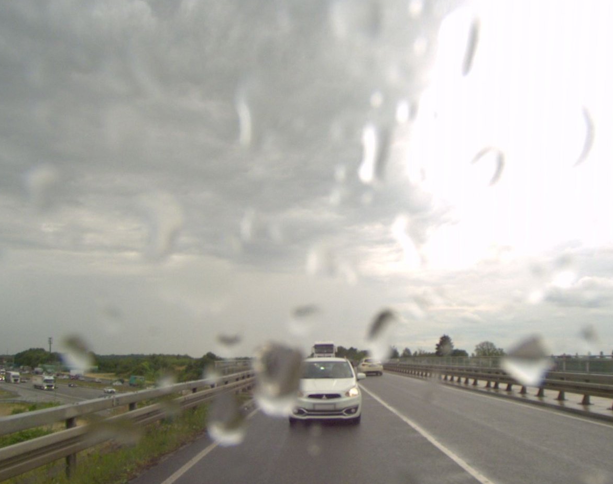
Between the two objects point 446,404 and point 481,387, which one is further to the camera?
point 481,387

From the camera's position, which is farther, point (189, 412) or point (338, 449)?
point (189, 412)

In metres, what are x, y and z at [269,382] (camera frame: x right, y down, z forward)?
(-2.13, 7.84, 26.08)

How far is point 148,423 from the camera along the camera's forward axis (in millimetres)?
7707

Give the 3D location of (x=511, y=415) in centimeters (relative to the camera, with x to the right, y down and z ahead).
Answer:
(536, 441, 1155)

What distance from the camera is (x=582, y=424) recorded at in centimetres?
975

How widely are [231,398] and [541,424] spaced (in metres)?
10.1

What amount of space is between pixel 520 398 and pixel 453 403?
88.7 inches

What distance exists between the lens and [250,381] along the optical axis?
60.0 feet

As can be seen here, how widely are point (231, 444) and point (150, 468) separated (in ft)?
6.36

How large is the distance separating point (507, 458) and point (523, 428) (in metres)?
3.02

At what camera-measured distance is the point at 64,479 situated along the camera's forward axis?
5.66 metres

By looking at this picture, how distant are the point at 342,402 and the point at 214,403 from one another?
5263 millimetres

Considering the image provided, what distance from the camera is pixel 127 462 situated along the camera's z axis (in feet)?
21.1

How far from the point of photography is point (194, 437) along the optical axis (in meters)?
9.40

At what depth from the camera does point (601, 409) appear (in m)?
11.5

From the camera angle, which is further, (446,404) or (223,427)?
(446,404)

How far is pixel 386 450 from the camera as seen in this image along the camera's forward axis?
293 inches

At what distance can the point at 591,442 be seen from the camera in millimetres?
7781

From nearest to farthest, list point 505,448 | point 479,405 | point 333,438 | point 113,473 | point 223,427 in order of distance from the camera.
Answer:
1. point 113,473
2. point 505,448
3. point 333,438
4. point 223,427
5. point 479,405

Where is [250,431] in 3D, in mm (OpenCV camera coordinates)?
(-1229, 4085, 9876)

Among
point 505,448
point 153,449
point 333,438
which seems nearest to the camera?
point 505,448

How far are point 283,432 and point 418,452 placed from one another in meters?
3.38
